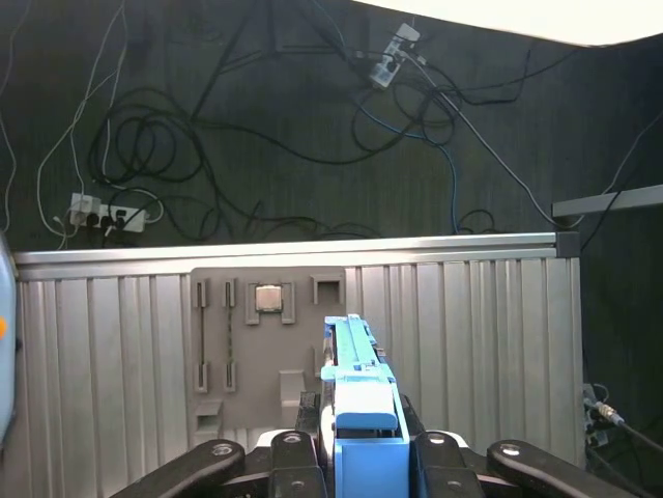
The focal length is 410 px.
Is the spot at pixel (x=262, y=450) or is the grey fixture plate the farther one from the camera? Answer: The grey fixture plate.
